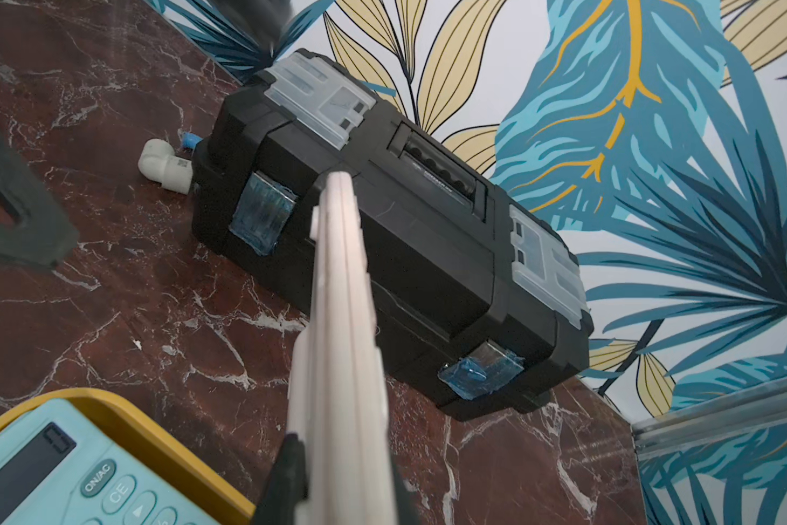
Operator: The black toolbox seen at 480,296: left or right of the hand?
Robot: Right
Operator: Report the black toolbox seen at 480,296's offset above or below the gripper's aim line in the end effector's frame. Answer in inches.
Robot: 3.5 inches down
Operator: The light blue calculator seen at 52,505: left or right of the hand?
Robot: Left
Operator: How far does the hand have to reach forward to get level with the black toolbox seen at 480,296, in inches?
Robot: Around 8.1 inches
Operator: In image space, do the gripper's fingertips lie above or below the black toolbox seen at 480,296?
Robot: Below
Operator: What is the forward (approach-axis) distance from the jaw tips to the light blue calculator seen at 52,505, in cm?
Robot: Around 4.7 centimetres
